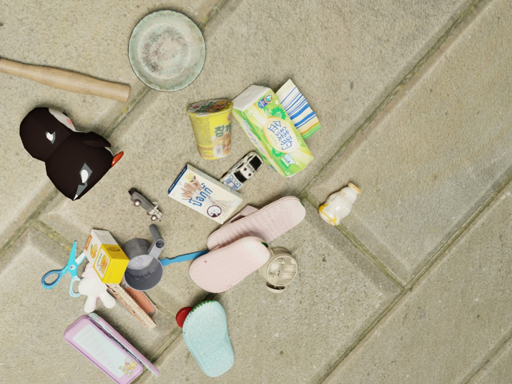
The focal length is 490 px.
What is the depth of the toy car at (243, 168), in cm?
110.4
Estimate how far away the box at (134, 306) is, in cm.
109.6
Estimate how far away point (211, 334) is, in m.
1.15
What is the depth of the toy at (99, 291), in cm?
108.9
